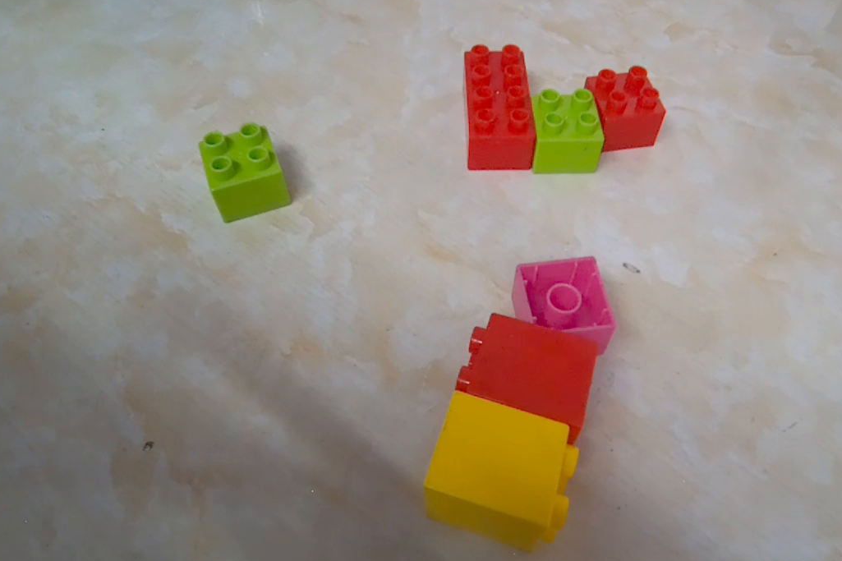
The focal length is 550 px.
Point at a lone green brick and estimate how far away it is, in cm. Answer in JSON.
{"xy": [243, 172], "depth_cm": 24.4}
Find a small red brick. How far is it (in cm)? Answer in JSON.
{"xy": [625, 110], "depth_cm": 27.0}
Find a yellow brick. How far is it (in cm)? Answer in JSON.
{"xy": [494, 467], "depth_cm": 16.8}
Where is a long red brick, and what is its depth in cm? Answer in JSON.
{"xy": [494, 110], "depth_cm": 27.0}
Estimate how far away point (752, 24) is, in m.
0.339
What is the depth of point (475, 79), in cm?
27.4
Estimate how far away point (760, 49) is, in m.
0.326
